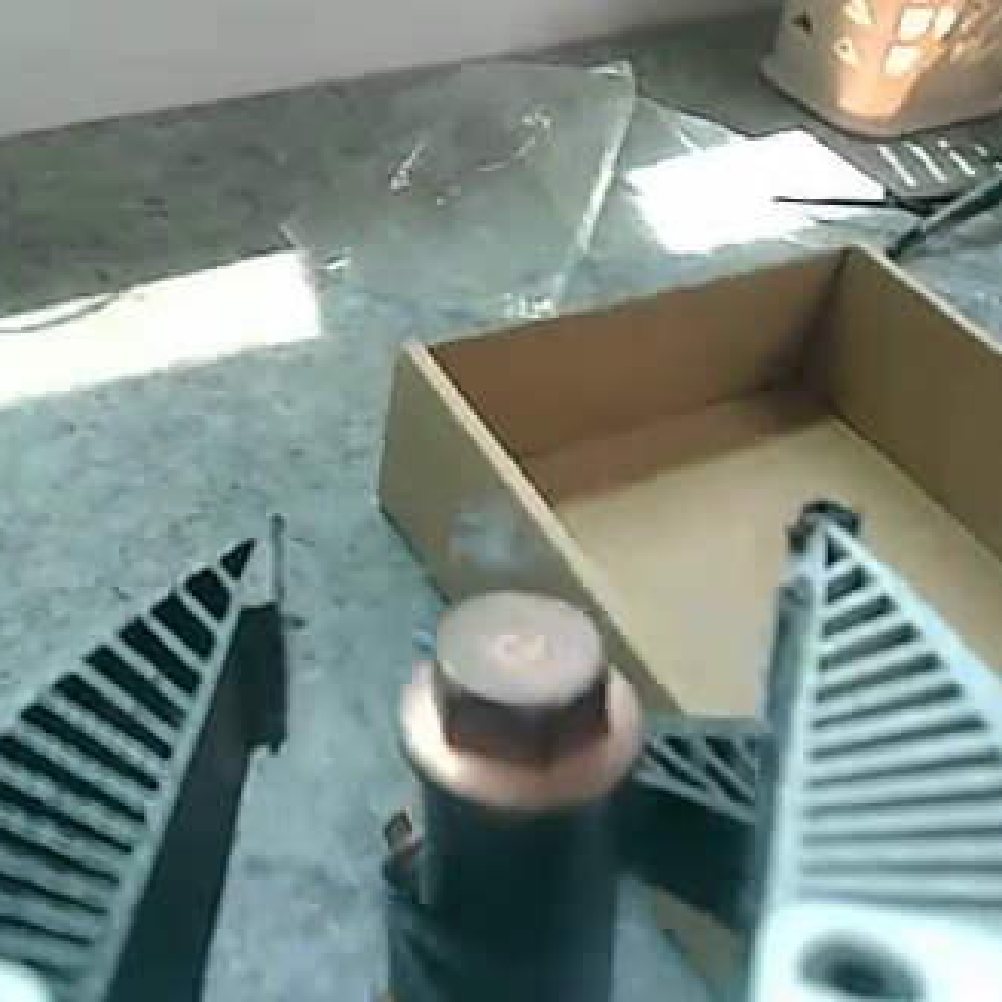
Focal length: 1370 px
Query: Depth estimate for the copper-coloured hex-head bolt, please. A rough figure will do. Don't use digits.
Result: twelve centimetres
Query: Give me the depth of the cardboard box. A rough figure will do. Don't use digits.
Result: thirty-eight centimetres
